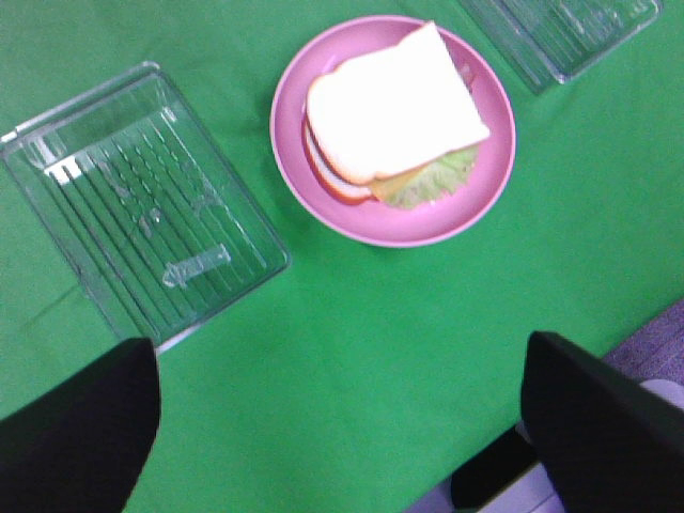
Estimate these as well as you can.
<question>Along the tool's pointing axis, how far past the tip is the bread slice at pixel (395, 107), in inches? A rough figure will do. Use a full sentence.</question>
<answer>In the pointing direction, the distance still to close between the jaws and the bread slice at pixel (395, 107) is 13 inches.</answer>
<question>Does the direction the gripper faces take it within 1.5 inches of the plate at pixel (376, 223)? (yes/no)</question>
<answer>No</answer>
<question>Let me know the depth of the plate at pixel (376, 223). [inches] A rough figure will do. Use a full sentence.</question>
<answer>Measured from the camera, the plate at pixel (376, 223) is 18 inches away.</answer>
<question>Which way is the bread slice at pixel (395, 107) from the fingertips, left or right, and how far, in inches? A rough figure will do. Use a full sentence.</question>
<answer>To be in line with the bread slice at pixel (395, 107), the fingertips should slide 2 inches to the right.</answer>
<question>wrist cam says up or down from the gripper axis for the bread slice at pixel (395, 107)? Use a full sentence.</question>
<answer>In my own camera frame, to point at the bread slice at pixel (395, 107) I have to go up.</answer>
